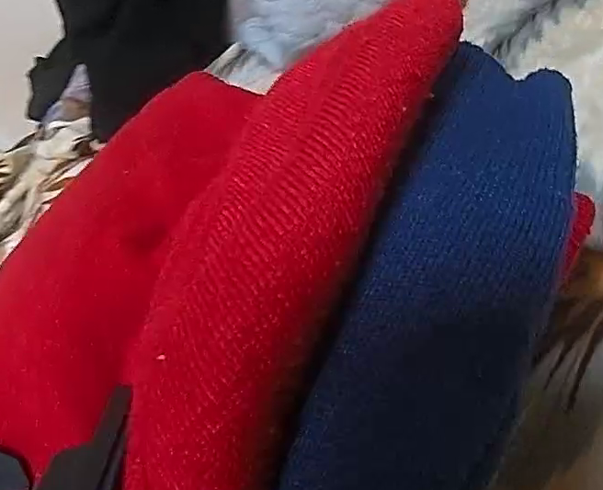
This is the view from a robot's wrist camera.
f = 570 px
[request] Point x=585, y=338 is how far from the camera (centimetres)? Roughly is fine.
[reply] 19
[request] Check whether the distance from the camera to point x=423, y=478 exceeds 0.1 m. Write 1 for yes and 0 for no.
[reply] 0
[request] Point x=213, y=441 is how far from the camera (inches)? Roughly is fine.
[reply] 3
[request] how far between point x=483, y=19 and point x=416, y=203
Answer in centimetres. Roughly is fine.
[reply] 29
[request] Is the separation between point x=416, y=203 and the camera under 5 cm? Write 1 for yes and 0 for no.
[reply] 0
